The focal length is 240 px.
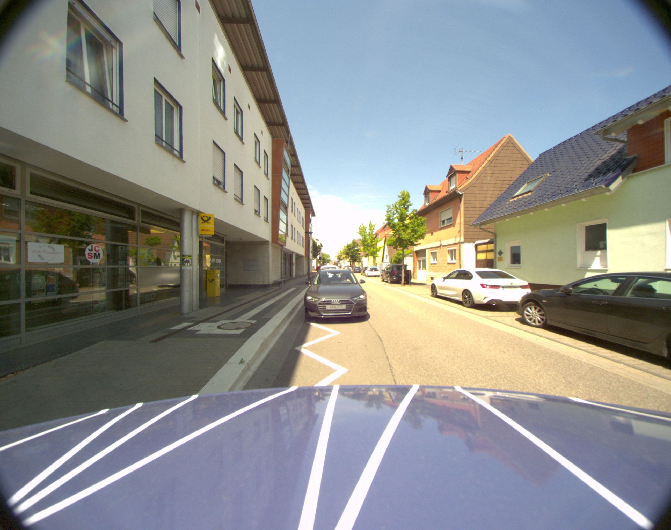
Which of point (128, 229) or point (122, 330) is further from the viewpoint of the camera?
point (128, 229)

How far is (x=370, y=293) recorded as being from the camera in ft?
45.8

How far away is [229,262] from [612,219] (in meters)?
18.0

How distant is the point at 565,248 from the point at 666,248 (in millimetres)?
2884

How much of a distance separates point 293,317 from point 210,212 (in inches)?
174

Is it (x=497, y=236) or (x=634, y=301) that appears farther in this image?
(x=497, y=236)

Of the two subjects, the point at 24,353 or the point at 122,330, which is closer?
the point at 24,353

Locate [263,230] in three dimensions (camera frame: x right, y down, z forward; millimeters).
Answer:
(-4320, -2143, 13813)

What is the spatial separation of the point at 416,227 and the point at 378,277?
14077 millimetres

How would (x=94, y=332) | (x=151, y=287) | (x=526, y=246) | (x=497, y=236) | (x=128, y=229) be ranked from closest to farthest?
(x=94, y=332)
(x=128, y=229)
(x=151, y=287)
(x=526, y=246)
(x=497, y=236)

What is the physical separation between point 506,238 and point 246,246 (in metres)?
15.3

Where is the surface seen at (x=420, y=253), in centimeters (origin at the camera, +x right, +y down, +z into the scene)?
(902, -150, 2543)

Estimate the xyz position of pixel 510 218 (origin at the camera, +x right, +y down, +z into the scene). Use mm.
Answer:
(8443, -2421, 11484)

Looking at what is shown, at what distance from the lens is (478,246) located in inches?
658

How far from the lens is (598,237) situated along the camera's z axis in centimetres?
959

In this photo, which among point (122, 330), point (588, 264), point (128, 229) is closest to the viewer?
point (122, 330)

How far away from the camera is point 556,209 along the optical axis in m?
10.1

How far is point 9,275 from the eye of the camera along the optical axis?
368cm

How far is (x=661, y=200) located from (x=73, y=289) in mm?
15868

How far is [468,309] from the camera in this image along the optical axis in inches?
332

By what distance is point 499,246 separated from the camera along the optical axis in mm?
13416

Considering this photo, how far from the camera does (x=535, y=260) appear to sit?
1111 cm

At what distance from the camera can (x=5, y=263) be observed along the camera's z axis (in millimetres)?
3690
